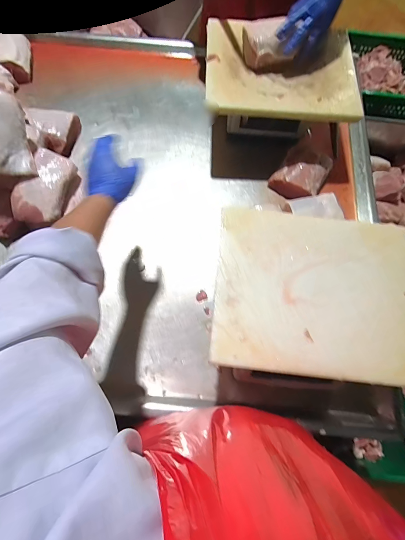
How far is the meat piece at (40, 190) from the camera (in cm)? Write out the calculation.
Endpoints: (63, 156), (27, 226)
True span ≈ 18.0 cm
Span in the image = √((63 - 27)² + (226 - 156)²) = 79 px
Focal length ≈ 290 px
Distance = focal length · true span / span in the image = 290 · 18.0 / 79 = 66.1 cm
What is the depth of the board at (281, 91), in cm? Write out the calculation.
Endpoints: (206, 65), (357, 78)
True span ≈ 37.6 cm
Span in the image = √((357 - 206)² + (78 - 65)²) = 152 px
Distance = focal length · true span / span in the image = 290 · 37.6 / 152 = 71.7 cm
